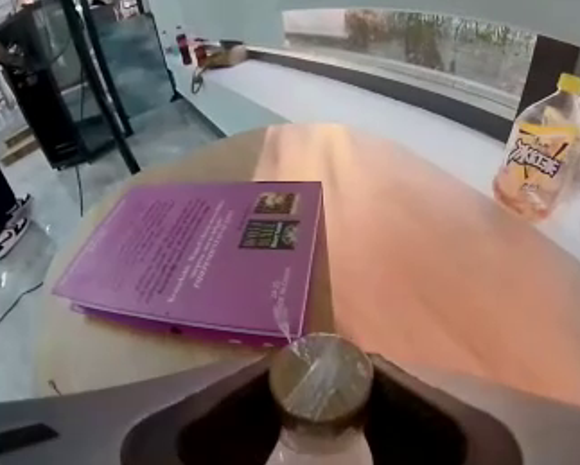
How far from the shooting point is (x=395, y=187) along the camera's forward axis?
0.298 m

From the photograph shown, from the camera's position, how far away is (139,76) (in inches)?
78.10

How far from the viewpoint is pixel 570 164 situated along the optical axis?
220 millimetres

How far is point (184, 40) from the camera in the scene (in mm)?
1411

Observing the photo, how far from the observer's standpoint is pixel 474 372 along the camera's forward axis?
14.7 cm

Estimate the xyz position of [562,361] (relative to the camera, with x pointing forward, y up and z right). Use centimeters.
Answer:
(13.0, -10.0, 19.7)

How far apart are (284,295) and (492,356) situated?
156mm

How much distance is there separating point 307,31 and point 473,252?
1.003m

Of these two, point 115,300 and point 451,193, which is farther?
point 451,193

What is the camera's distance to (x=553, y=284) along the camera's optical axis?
6.81 inches

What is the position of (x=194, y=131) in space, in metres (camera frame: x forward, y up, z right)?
(1.731, 0.668, -0.651)

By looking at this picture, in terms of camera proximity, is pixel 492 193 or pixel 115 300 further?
pixel 492 193

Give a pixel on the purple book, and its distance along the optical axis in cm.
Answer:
(198, 248), 22.6 cm

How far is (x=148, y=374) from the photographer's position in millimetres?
184

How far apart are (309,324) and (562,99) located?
379 millimetres

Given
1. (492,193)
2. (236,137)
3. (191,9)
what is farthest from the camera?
(191,9)

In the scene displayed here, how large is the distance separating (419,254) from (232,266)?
0.161 meters

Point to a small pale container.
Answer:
[318, 381]

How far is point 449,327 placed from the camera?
17.3cm
